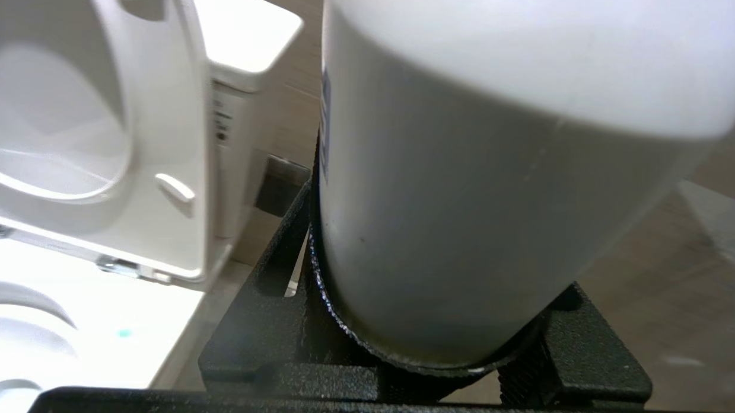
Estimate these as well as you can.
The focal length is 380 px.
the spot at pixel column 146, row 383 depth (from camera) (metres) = 0.463
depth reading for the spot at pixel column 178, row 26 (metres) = 0.320
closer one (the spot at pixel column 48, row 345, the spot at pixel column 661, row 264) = spot at pixel column 48, row 345
